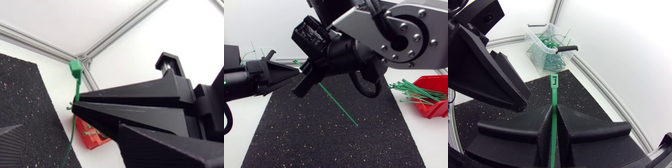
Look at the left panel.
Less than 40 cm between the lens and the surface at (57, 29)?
No.
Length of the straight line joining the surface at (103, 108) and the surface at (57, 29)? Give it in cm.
68.2
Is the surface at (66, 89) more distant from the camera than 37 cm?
Yes.
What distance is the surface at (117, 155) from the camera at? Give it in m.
0.794
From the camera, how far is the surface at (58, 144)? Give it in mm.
497
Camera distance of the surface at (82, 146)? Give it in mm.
612
